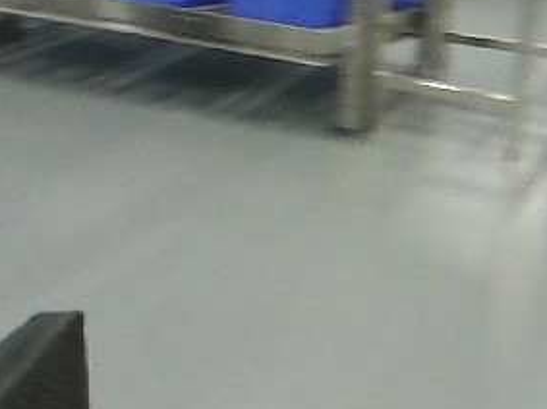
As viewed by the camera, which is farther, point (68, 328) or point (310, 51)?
point (310, 51)

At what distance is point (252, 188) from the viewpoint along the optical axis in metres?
2.580

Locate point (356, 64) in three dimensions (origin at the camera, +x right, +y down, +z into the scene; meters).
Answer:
(0.245, -0.414, 2.800)

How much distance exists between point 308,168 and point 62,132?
78.9 cm

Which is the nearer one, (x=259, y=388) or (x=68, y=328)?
(x=68, y=328)

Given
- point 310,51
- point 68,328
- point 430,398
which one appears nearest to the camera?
point 68,328

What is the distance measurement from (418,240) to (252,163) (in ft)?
2.087

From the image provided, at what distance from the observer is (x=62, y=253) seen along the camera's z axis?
89.49 inches

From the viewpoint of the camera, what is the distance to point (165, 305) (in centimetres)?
205.7

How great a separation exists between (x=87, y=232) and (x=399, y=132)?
1.049 metres

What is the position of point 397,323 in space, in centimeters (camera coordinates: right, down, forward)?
(25.5, 24.5, 197.4)

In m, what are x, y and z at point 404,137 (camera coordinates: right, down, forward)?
(0.401, -0.202, 2.891)

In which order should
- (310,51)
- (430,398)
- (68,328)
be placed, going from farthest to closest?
1. (310,51)
2. (430,398)
3. (68,328)

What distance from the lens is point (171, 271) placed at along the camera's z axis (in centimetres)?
218.9

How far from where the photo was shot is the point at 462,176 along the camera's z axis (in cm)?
264.1

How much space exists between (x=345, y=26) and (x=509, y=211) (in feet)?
2.481

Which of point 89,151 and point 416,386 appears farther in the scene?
point 89,151

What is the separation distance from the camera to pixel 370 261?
2215mm

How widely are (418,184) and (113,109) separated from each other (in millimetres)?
1087

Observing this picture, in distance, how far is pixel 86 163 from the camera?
2.754 metres

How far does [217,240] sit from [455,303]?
60.4cm

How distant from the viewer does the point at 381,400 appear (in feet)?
5.744

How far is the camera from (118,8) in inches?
119.05
